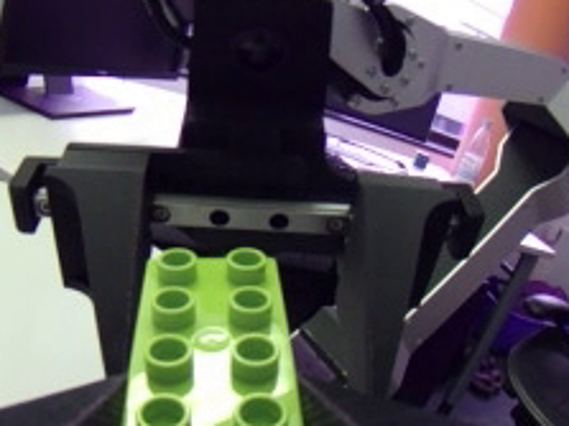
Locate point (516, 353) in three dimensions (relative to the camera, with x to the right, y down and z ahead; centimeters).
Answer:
(60.4, 35.0, 137.9)

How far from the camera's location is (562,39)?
1952 millimetres

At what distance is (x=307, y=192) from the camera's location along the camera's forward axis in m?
0.19

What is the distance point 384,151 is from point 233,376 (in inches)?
86.22

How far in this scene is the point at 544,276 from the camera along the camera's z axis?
9.974 ft

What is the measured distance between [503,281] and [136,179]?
1.88 meters

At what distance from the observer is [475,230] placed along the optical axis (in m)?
0.20

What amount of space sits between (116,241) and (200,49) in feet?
0.22

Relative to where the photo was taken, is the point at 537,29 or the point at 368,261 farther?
the point at 537,29

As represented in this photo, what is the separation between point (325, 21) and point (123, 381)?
0.406 ft

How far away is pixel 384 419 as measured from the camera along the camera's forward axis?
0.07 metres

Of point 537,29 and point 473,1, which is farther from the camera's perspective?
point 473,1

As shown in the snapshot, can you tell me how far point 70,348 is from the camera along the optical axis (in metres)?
0.55

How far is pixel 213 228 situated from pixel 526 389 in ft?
4.26

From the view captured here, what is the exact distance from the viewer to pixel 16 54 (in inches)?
43.13

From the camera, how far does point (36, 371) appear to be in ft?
1.62

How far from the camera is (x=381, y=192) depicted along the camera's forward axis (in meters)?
0.17

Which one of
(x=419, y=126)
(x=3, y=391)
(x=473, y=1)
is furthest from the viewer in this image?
(x=473, y=1)

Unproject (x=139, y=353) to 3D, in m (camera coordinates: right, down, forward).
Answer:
(-0.028, 0.028, 0.109)

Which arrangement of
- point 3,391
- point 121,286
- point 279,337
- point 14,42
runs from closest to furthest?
point 279,337 → point 121,286 → point 3,391 → point 14,42

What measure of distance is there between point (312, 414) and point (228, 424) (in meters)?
0.01

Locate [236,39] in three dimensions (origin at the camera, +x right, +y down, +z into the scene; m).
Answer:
(-0.014, -0.054, 0.175)

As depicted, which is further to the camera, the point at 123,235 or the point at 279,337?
the point at 123,235
